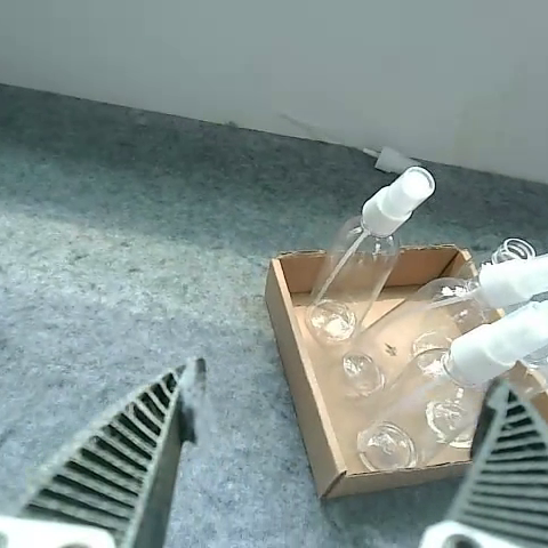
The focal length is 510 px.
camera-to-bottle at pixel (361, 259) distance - 30.8 cm.
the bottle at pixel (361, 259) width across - 3.9 cm.
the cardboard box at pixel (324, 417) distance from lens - 28.2 cm.
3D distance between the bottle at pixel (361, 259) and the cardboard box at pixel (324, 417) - 9.5 cm.
